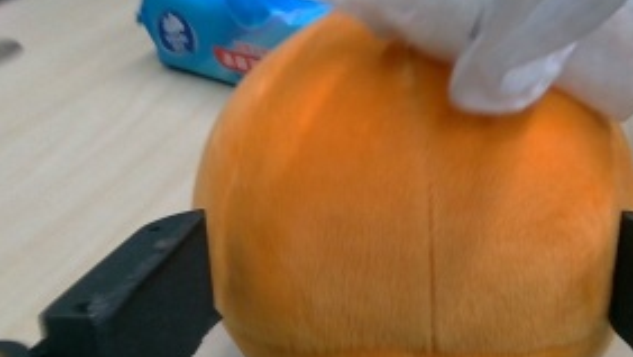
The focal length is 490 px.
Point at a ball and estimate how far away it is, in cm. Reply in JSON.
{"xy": [405, 248], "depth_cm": 7.9}
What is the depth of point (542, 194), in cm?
8.2
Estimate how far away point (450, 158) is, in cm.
8.8
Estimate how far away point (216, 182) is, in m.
0.094
